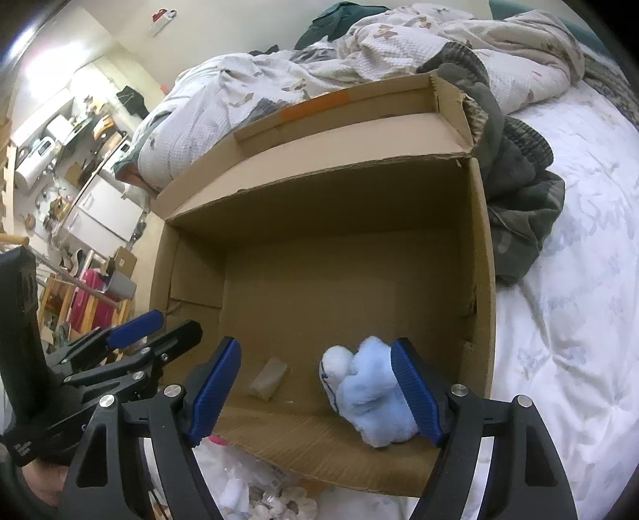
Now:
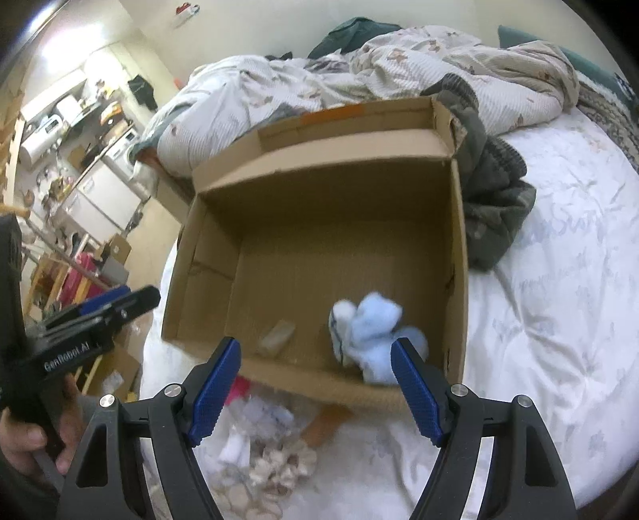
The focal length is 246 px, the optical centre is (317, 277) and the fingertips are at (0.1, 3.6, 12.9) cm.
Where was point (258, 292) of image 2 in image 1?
[246, 323]
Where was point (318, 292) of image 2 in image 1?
[311, 324]
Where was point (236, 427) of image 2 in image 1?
[234, 472]
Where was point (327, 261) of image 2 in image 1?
[319, 287]
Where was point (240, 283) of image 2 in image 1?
[227, 314]
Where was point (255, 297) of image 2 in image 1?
[244, 329]
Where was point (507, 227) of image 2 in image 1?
[536, 234]
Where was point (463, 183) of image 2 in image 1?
[484, 185]
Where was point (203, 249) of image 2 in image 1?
[179, 282]
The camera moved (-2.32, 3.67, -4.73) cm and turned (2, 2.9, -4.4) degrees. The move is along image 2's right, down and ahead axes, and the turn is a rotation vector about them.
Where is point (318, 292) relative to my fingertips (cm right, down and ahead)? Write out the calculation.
In image 1: (311, 324)
Lens distortion: small
Without the rotation = (311, 324) rotated by (-2, -2.9, 4.4) degrees = (294, 332)
Disparity in y = 332 - 292 = 40 px
Pixels from centre = 332 - 277 = 55 px
Depth = (focal length * move down - pixels from centre * move ahead) / disparity = (246 * 3.67 - 55 * (-4.73)) / 40 = (902.82 - (-260.15)) / 40 = 1162.97 / 40 = 29.1 cm
Right of the camera = (x - centre x) * depth / focal length = (318 - 317) * 29.1 / 246 = 0.1 cm
Down from the camera = (y - centre y) * depth / focal length = (292 - 277) * 29.1 / 246 = 1.8 cm
Offset = (right, down, depth) - fingertips = (0.1, 1.8, 29.1) - (0.1, 3.6, 12.9) = (0.0, -1.8, 16.2) cm
Between the fingers? no
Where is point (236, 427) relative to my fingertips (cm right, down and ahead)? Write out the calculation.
In image 1: (234, 472)
Lens distortion: too large to triangulate
Estimated depth ~ 21.8 cm
Right of the camera ~ -8.8 cm
Down from the camera ~ 16.1 cm
Offset = (right, down, depth) - fingertips = (-8.8, 16.1, 21.8) - (0.1, 3.6, 12.9) = (-8.9, 12.5, 8.9) cm
Between the fingers? no
